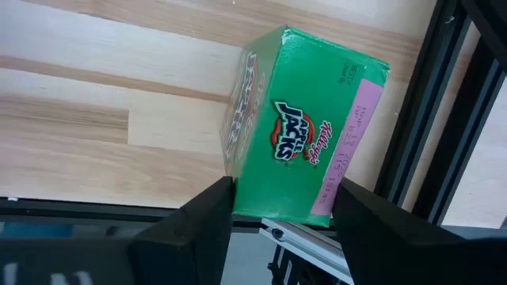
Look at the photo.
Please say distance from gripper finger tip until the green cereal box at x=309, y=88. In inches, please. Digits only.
1.8
